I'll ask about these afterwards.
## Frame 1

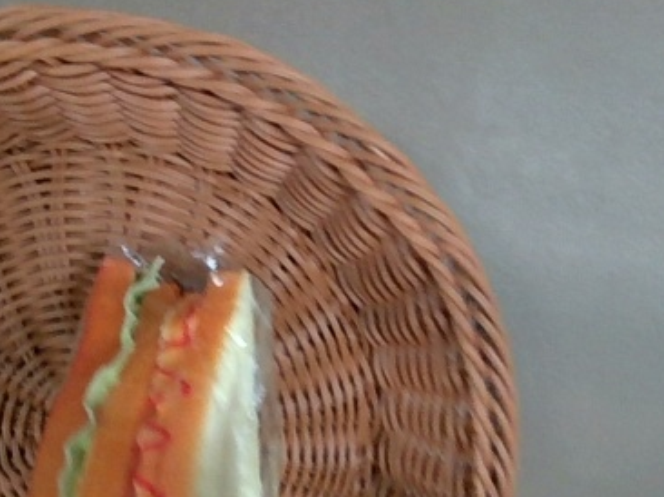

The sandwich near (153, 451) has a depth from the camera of 17 cm.
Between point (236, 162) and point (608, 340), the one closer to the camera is point (236, 162).
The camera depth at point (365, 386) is 27 cm.
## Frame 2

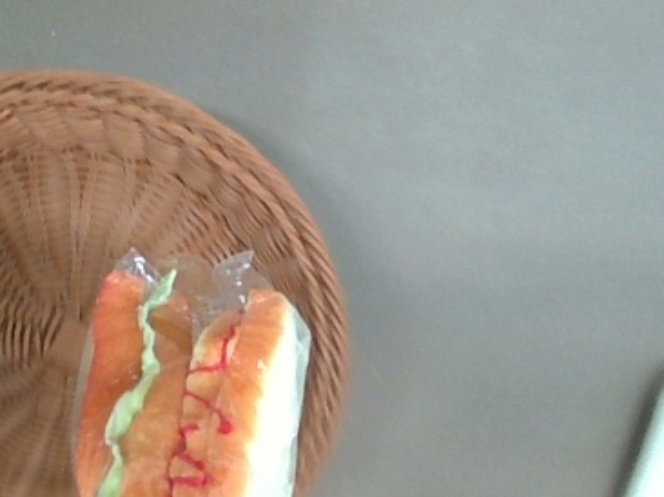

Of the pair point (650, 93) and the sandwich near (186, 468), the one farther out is point (650, 93).
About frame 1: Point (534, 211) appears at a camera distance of 29 cm.
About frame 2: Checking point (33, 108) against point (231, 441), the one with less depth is point (231, 441).
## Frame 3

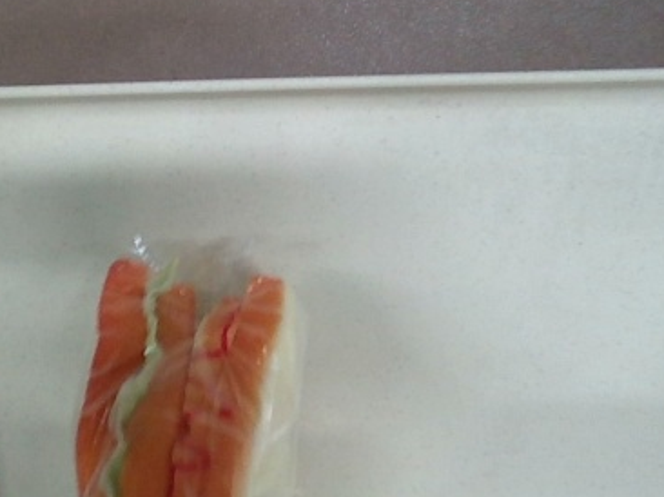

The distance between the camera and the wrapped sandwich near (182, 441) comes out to 14 cm.
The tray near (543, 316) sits 23 cm from the camera.
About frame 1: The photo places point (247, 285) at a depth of 22 cm.
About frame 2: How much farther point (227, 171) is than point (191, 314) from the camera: 18 cm.
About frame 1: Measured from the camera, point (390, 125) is 27 cm away.
